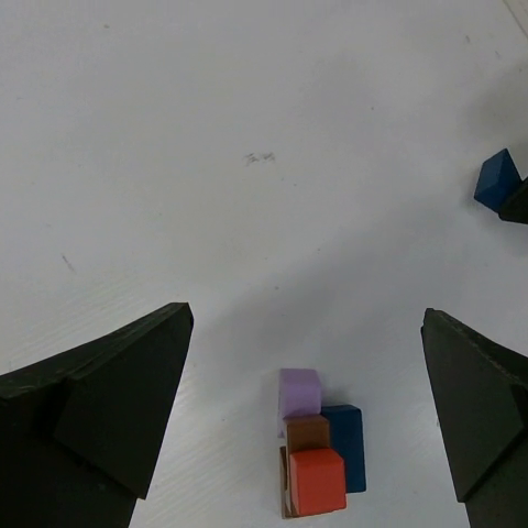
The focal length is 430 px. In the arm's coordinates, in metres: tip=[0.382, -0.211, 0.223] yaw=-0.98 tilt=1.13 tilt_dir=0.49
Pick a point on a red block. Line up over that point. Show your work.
Red block: pixel (317, 472)
Going straight down, the gripper lands at: (258, 348)
Offset right in the picture ~ 0.033 m
Offset up in the picture ~ -0.076 m
Picture right, in the arm's axes = (cos(yaw), sin(yaw)) = (cos(-0.98), sin(-0.98)) = (0.557, -0.830)
Picture up, in the arm's axes = (-sin(yaw), cos(yaw)) = (0.830, 0.557)
Move = offset right * picture right + offset up * picture up = 0.033 * (0.557, -0.830) + (-0.076) * (0.830, 0.557) = (-0.045, -0.070) m
Target = tip + move = (0.382, -0.211) + (-0.045, -0.070) = (0.337, -0.281) m
Length of the move = sqrt((-0.045)**2 + (-0.070)**2) = 0.083 m
Lined up to begin with (within 0.02 m)? 0.083 >= 0.02, so no
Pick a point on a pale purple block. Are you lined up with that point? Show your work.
Pale purple block: pixel (300, 384)
Going straight down, the gripper lands at: (258, 348)
Offset right in the picture ~ 0.031 m
Offset up in the picture ~ -0.027 m
Picture right, in the arm's axes = (cos(yaw), sin(yaw)) = (cos(-0.98), sin(-0.98)) = (0.557, -0.830)
Picture up, in the arm's axes = (-sin(yaw), cos(yaw)) = (0.830, 0.557)
Move = offset right * picture right + offset up * picture up = 0.031 * (0.557, -0.830) + (-0.027) * (0.830, 0.557) = (-0.005, -0.041) m
Target = tip + move = (0.382, -0.211) + (-0.005, -0.041) = (0.377, -0.252) m
Length of the move = sqrt((-0.005)**2 + (-0.041)**2) = 0.041 m
Lined up (within 0.02 m)? 0.041 >= 0.02, so no
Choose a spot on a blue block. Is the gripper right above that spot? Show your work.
Blue block: pixel (344, 418)
Going straight down, the gripper lands at: (258, 348)
Offset right in the picture ~ 0.066 m
Offset up in the picture ~ -0.051 m
Picture right, in the arm's axes = (cos(yaw), sin(yaw)) = (cos(-0.98), sin(-0.98)) = (0.557, -0.830)
Picture up, in the arm's axes = (-sin(yaw), cos(yaw)) = (0.830, 0.557)
Move = offset right * picture right + offset up * picture up = 0.066 * (0.557, -0.830) + (-0.051) * (0.830, 0.557) = (-0.006, -0.083) m
Target = tip + move = (0.382, -0.211) + (-0.006, -0.083) = (0.376, -0.294) m
Length of the move = sqrt((-0.006)**2 + (-0.083)**2) = 0.083 m
Lined up (within 0.02 m)? 0.083 >= 0.02, so no
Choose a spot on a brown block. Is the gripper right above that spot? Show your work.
Brown block: pixel (307, 433)
Going straight down, the gripper lands at: (258, 348)
Offset right in the picture ~ 0.032 m
Offset up in the picture ~ -0.059 m
Picture right, in the arm's axes = (cos(yaw), sin(yaw)) = (cos(-0.98), sin(-0.98)) = (0.557, -0.830)
Picture up, in the arm's axes = (-sin(yaw), cos(yaw)) = (0.830, 0.557)
Move = offset right * picture right + offset up * picture up = 0.032 * (0.557, -0.830) + (-0.059) * (0.830, 0.557) = (-0.031, -0.059) m
Target = tip + move = (0.382, -0.211) + (-0.031, -0.059) = (0.351, -0.270) m
Length of the move = sqrt((-0.031)**2 + (-0.059)**2) = 0.067 m
Lined up (within 0.02 m)? 0.067 >= 0.02, so no
